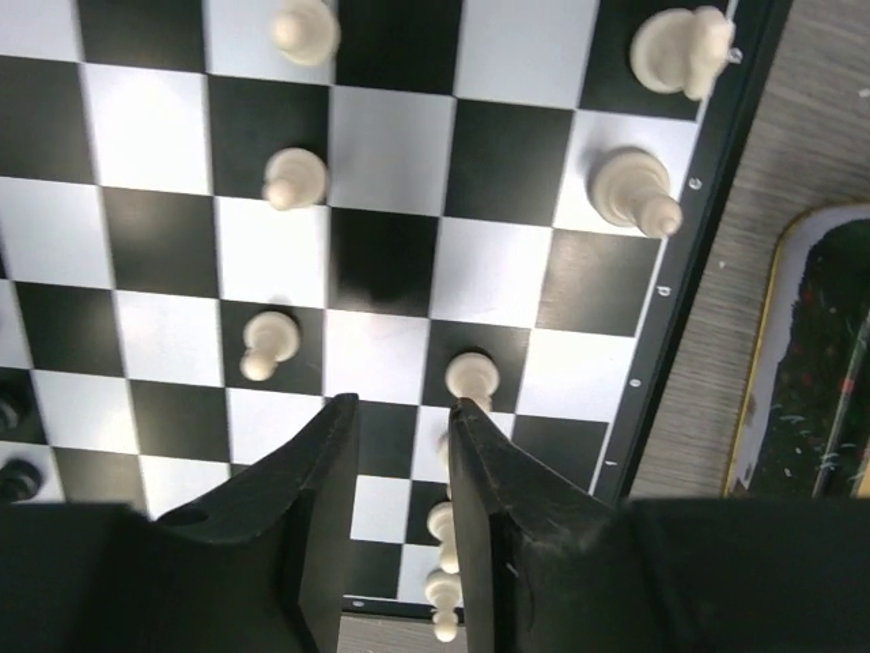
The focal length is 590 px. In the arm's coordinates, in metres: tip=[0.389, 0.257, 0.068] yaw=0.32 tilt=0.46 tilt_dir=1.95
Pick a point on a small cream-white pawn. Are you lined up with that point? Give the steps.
Small cream-white pawn: at (272, 329)
Where the gripper would land: (404, 343)
Error right in the picture: about -0.040 m
Error up in the picture: about 0.007 m
Picture right, in the arm's axes = (cos(yaw), sin(yaw)) = (cos(0.32), sin(0.32)) = (0.949, 0.315)
Picture up, in the arm's axes = (-sin(yaw), cos(yaw)) = (-0.315, 0.949)
Move = error right * picture right + error up * picture up = -0.040 * (0.949, 0.315) + 0.007 * (-0.315, 0.949) = (-0.040, -0.006) m
Target = tip + move = (0.389, 0.257) + (-0.040, -0.006) = (0.349, 0.251) m
Distance to move = sqrt((-0.040)^2 + (-0.006)^2) = 0.040 m
Lined up (within 0.02 m)? 0.040 >= 0.02, so no
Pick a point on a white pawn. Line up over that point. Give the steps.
White pawn: at (305, 27)
Where the gripper would land: (404, 343)
Error right in the picture: about -0.022 m
Error up in the picture: about 0.086 m
Picture right, in the arm's axes = (cos(yaw), sin(yaw)) = (cos(0.32), sin(0.32)) = (0.949, 0.315)
Picture up, in the arm's axes = (-sin(yaw), cos(yaw)) = (-0.315, 0.949)
Move = error right * picture right + error up * picture up = -0.022 * (0.949, 0.315) + 0.086 * (-0.315, 0.949) = (-0.048, 0.075) m
Target = tip + move = (0.389, 0.257) + (-0.048, 0.075) = (0.341, 0.332) m
Distance to move = sqrt((-0.048)^2 + 0.075^2) = 0.089 m
Lined up to begin with (within 0.02 m)? 0.089 >= 0.02, so no
